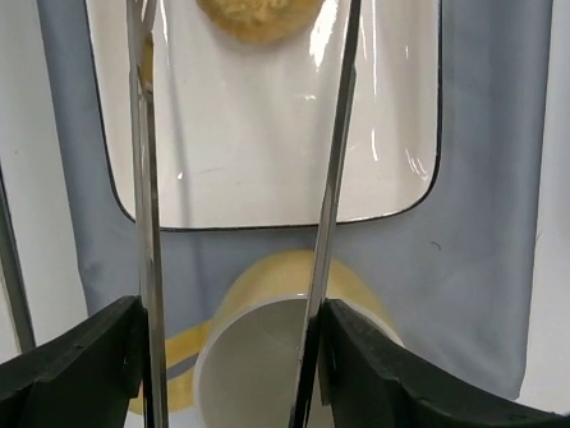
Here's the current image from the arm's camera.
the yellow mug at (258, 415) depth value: 20.6 centimetres
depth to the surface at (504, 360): 26.6 centimetres
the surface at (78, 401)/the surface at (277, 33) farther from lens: the surface at (277, 33)
